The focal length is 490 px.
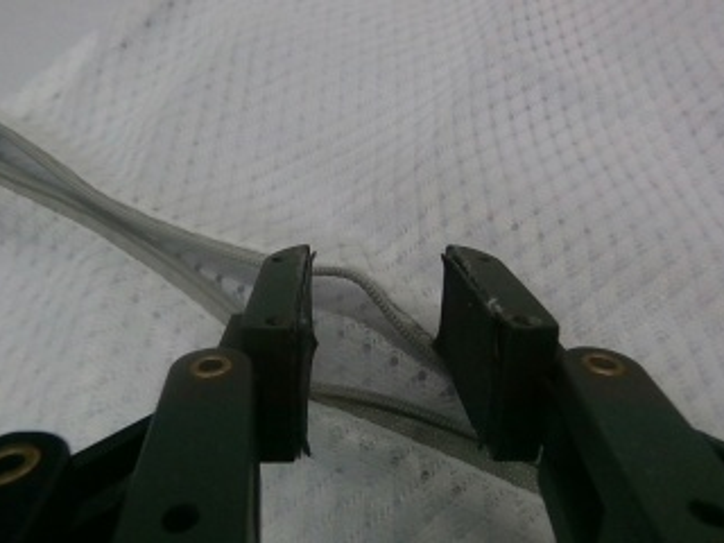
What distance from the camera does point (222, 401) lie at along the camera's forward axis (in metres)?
0.064

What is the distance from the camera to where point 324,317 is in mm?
136

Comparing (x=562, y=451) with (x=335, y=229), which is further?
(x=335, y=229)

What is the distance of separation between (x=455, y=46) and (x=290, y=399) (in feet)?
0.520

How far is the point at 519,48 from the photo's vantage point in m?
0.181

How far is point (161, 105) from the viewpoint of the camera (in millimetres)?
188

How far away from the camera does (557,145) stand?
0.537ft

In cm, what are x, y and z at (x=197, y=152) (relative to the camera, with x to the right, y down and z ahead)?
(-6.0, -4.3, 17.7)

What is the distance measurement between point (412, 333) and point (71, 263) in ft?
0.398

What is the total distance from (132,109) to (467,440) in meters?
0.174

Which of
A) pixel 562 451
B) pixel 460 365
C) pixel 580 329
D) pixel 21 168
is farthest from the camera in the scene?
pixel 21 168

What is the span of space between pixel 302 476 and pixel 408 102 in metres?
0.130

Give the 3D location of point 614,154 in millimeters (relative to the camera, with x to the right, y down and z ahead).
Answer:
(82, -38, 162)

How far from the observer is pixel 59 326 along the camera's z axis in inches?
6.22

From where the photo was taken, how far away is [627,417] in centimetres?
6.2

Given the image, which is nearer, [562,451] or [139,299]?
[562,451]

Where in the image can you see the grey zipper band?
[211, 272]

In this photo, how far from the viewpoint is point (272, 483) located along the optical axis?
112mm
